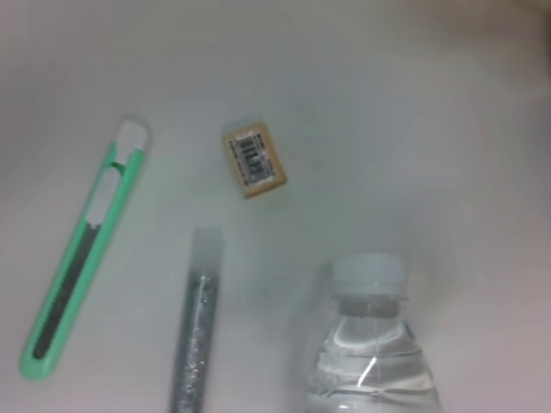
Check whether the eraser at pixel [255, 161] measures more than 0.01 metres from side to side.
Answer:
Yes
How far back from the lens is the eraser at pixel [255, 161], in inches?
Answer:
Depth: 9.6 inches.
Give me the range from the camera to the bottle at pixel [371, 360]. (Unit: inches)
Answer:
Maybe 8.9 inches.
